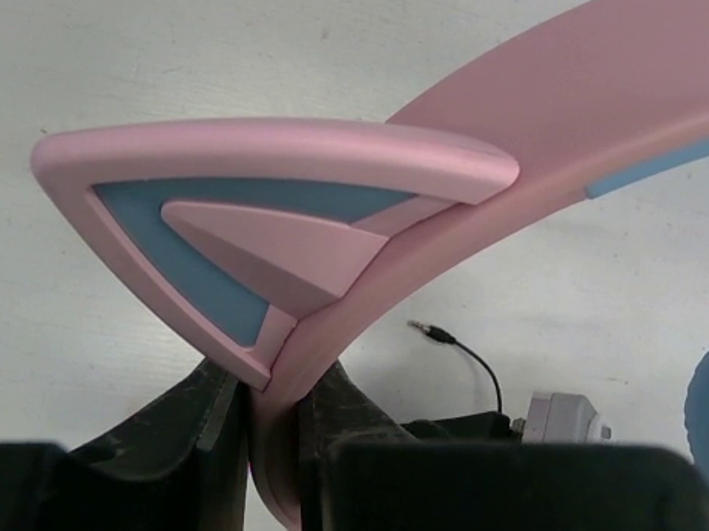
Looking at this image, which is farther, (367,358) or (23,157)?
(367,358)

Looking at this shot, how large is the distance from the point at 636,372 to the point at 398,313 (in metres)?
0.202

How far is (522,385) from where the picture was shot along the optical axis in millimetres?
441

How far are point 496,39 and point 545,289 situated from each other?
17.2cm

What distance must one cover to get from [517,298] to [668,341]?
0.139 meters

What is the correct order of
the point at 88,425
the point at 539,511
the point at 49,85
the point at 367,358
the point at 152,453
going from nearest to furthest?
the point at 539,511 < the point at 152,453 < the point at 49,85 < the point at 88,425 < the point at 367,358

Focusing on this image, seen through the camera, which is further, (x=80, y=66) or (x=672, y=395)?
(x=672, y=395)

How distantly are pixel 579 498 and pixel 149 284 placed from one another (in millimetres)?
68

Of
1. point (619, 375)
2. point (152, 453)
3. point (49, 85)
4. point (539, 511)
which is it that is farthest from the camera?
point (619, 375)

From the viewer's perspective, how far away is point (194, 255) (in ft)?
0.282

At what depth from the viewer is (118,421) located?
0.352 m

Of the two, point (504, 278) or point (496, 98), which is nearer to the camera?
point (496, 98)

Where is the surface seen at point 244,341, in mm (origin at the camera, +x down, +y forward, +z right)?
(12, 98, -18)

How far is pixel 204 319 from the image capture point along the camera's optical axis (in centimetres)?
9.3

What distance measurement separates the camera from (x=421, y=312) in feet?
1.336

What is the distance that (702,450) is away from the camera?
18.1 cm

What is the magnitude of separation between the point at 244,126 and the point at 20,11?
30.5 cm

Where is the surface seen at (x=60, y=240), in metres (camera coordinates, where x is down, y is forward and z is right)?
(-0.014, 0.328, -0.167)

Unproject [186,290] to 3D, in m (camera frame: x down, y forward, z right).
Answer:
(0.004, 0.090, -0.026)

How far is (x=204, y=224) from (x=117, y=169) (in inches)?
0.54

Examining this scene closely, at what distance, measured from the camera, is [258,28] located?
1.142 feet

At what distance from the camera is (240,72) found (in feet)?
1.142

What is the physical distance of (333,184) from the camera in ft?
0.260
